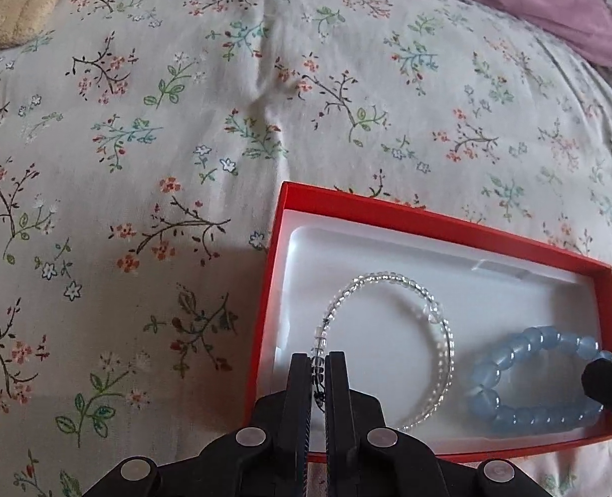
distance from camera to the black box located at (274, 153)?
No black box in view, so I can't say.
Quick check: how far is pixel (577, 138) from pixel (233, 421)?
37.1 centimeters
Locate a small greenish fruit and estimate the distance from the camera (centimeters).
I don't see the small greenish fruit anywhere in the frame.
How far is pixel (430, 424) from where the picture was taken?
12.1 centimeters
